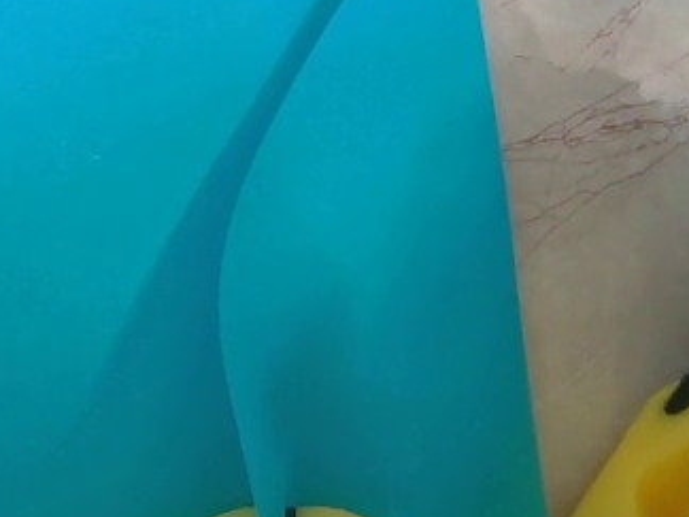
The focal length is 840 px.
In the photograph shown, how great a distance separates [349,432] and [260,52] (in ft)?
0.14

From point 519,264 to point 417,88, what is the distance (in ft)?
0.09

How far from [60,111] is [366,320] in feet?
0.13

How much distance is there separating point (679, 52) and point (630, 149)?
0.050 feet

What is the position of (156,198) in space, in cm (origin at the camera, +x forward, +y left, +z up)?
(8.4, 1.9, 0.6)

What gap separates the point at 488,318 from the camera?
102 mm

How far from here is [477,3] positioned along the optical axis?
98mm

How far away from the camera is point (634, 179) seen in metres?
0.11

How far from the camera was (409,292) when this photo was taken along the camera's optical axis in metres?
0.10

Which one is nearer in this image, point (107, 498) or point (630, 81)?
point (107, 498)

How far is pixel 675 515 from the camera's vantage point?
0.10 meters

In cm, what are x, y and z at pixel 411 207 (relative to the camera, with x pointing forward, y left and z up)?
(9.6, -0.7, 0.6)

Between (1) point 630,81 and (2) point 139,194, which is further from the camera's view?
(1) point 630,81

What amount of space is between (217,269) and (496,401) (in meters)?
0.04

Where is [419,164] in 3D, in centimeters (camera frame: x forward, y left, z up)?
(9.6, -0.8, 1.1)

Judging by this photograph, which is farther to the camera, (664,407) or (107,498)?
(664,407)

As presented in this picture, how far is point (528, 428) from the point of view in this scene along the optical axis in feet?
0.35

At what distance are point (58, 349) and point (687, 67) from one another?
88mm

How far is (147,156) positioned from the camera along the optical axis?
0.08 meters

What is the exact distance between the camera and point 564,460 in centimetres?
11.1

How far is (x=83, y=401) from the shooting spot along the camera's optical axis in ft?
0.27
